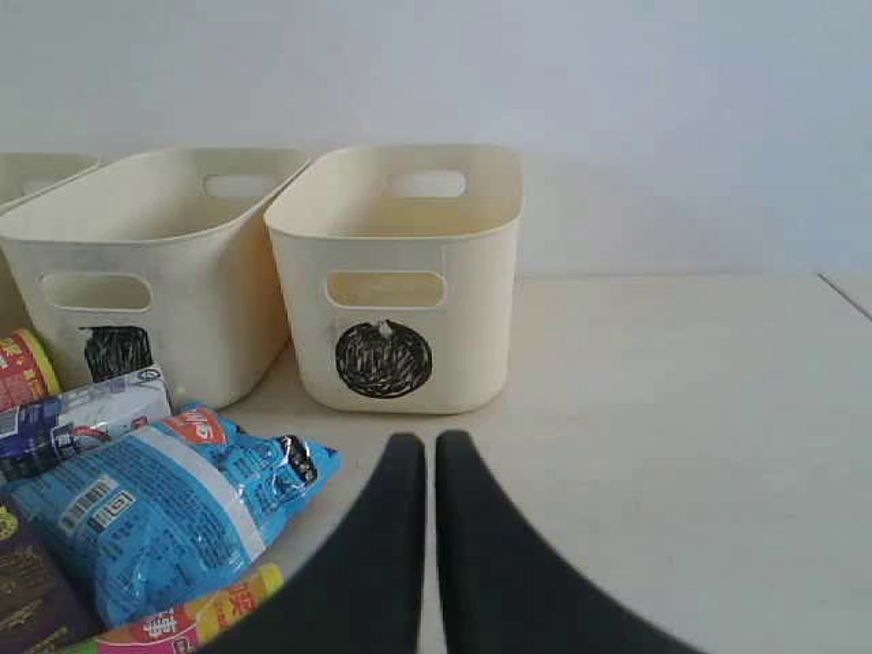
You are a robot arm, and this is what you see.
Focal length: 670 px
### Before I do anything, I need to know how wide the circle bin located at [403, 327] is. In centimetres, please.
15.6

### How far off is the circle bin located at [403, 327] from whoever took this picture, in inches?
17.6

